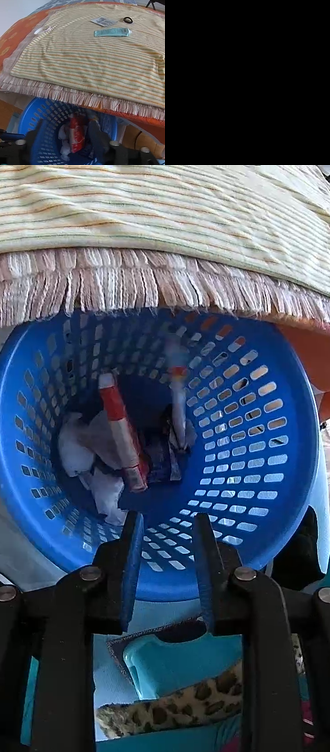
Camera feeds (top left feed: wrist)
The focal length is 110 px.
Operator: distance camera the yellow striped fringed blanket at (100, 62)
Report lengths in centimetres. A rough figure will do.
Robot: 24 centimetres
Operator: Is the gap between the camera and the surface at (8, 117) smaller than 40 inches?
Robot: yes
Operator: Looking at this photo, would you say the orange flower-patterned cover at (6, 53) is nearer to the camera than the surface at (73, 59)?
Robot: no
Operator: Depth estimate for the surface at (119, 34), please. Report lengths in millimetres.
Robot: 275 millimetres
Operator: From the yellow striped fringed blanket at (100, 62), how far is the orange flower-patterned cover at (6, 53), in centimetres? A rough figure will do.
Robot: 44 centimetres
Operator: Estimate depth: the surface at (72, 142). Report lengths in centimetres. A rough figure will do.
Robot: 38 centimetres
